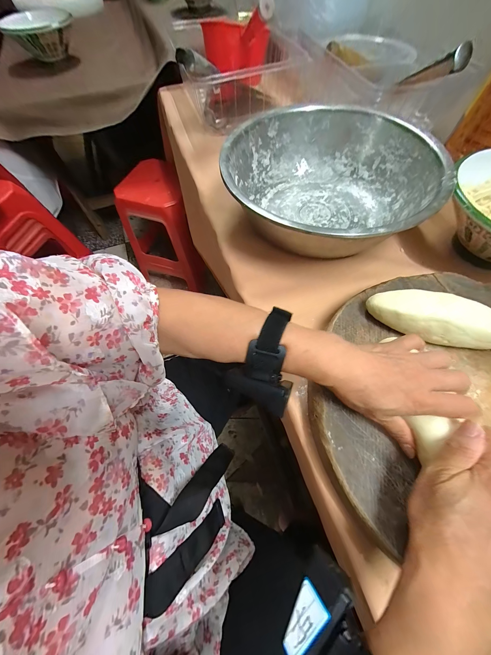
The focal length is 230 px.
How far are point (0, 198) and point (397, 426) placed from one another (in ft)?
3.826

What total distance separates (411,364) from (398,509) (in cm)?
13.5

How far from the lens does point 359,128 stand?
0.444 metres

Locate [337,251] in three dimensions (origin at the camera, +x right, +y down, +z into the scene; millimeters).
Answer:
(140, -114, 353)

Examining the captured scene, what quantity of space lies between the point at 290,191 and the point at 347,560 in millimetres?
574

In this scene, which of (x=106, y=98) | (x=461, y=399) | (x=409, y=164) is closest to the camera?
(x=461, y=399)

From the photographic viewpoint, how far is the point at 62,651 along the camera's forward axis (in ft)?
0.368

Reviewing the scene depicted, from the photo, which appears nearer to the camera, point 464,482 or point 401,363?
point 464,482

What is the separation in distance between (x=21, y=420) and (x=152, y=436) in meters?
0.160

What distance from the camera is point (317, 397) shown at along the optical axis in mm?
261

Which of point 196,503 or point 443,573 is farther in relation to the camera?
point 196,503

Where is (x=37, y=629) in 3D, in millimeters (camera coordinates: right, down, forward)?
(-105, 153, 111)

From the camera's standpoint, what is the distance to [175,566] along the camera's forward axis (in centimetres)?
21.9

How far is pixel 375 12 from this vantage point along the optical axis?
0.649m

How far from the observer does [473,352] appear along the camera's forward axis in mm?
280

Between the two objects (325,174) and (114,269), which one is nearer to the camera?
(114,269)

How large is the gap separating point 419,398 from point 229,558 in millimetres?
317

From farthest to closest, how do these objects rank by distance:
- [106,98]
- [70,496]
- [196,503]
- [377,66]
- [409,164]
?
1. [106,98]
2. [377,66]
3. [409,164]
4. [196,503]
5. [70,496]

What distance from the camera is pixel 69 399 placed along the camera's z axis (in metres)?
0.154

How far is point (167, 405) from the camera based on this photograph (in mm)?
352

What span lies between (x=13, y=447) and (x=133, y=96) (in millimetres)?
1004

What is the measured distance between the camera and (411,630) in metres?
0.140

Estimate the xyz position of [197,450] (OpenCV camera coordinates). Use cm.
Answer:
(-7.1, 18.1, 33.0)
